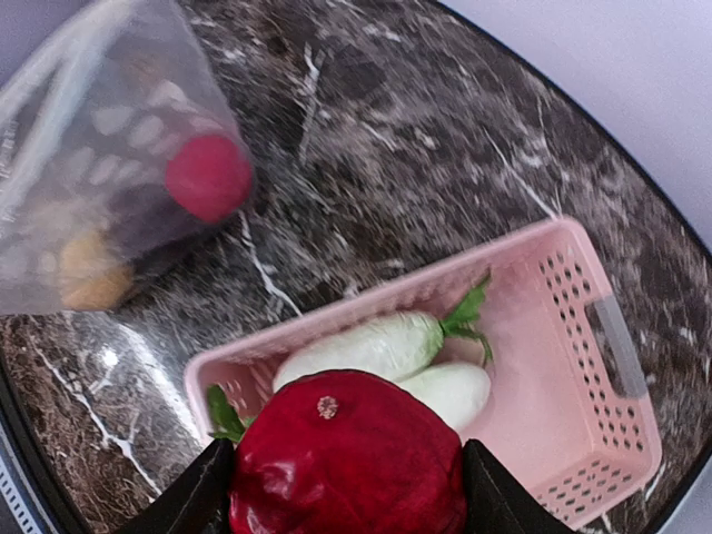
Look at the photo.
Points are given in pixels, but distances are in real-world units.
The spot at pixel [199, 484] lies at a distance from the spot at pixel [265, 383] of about 24.1 cm.
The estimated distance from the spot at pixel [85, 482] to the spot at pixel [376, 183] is 42.7 cm.
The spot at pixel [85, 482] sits 28.8 cm from the camera.
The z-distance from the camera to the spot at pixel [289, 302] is 32.2 cm.
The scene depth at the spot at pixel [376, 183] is 34.4 cm.
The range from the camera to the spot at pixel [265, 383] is 30.2 cm.
